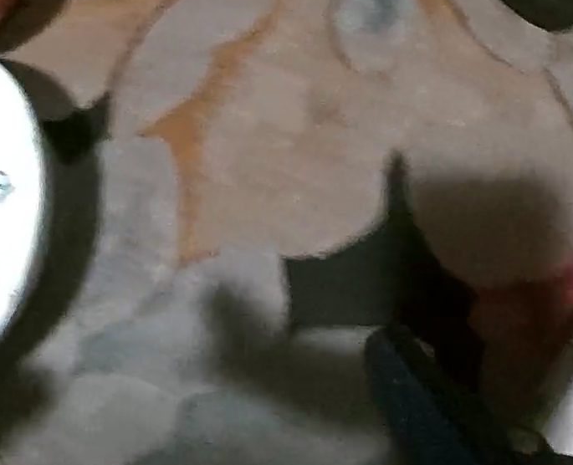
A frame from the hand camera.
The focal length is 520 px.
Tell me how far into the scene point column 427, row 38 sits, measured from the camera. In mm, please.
250
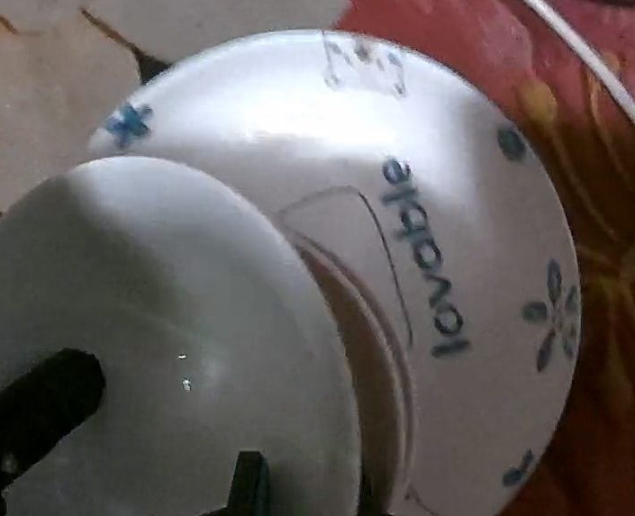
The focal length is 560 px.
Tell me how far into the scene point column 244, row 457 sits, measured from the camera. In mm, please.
111
